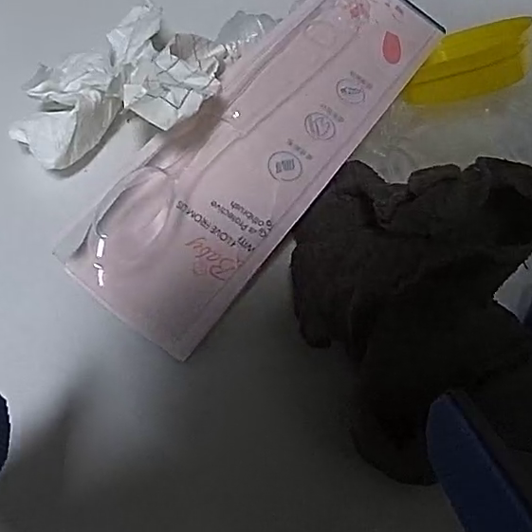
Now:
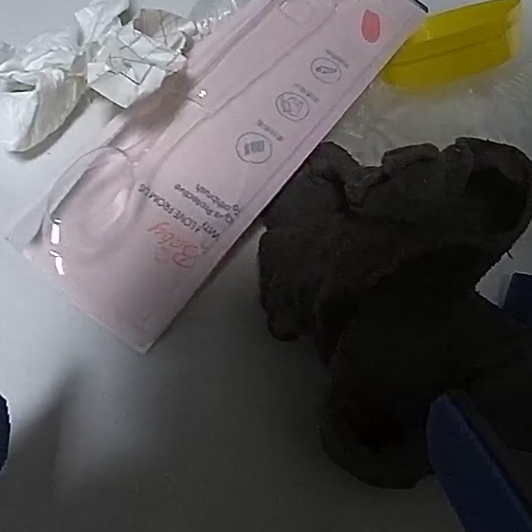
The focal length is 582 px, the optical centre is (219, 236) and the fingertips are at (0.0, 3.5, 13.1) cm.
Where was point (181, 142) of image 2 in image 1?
[216, 161]
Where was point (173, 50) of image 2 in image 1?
[207, 75]
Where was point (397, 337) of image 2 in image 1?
[422, 343]
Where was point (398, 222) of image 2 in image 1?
[423, 236]
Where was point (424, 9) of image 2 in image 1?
[441, 30]
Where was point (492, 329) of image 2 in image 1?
[503, 335]
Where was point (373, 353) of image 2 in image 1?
[400, 357]
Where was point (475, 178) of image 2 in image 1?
[493, 195]
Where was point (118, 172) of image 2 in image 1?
[157, 189]
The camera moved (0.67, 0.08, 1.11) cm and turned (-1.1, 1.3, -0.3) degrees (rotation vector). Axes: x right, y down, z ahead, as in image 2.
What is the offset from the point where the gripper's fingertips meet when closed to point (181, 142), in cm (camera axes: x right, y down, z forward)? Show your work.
In image 1: (216, 161)
Lens distortion: small
Corrected for the turn = (216, 161) rotated by (1.1, -1.3, 0.3) degrees = (203, 150)
Disparity in x = 203 - 181 = 22 px
Pixels from centre = 203 - 219 = -16 px
Depth = (focal length * move right - pixels from centre * move ahead) / disparity = (582 * 0.67 - (-16) * 1.11) / 22 = (389.94 - (-17.76)) / 22 = 407.7 / 22 = 18.5 cm
Right of the camera = (x - centre x) * depth / focal length = (181 - 219) * 18.5 / 582 = -1.2 cm
Down from the camera = (y - centre y) * depth / focal length = (142 - 236) * 18.5 / 582 = -3.0 cm
From the fingertips = (right, down, depth) - fingertips = (-1.2, -3.0, 18.5) - (0.0, 3.5, 13.1) = (-1.2, -6.5, 5.4) cm
Would closing now pinch that exact spot? no
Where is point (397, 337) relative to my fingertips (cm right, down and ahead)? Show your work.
In image 1: (422, 343)
Lens distortion: too large to triangulate
Depth by eye ≈ 13.7 cm
Right of the camera ≈ 4.4 cm
Down from the camera ≈ 2.5 cm
From the fingertips = (right, down, depth) - fingertips = (4.4, 2.5, 13.7) - (0.0, 3.5, 13.1) = (4.4, -1.0, 0.6) cm
Would closing now pinch that exact spot? maybe
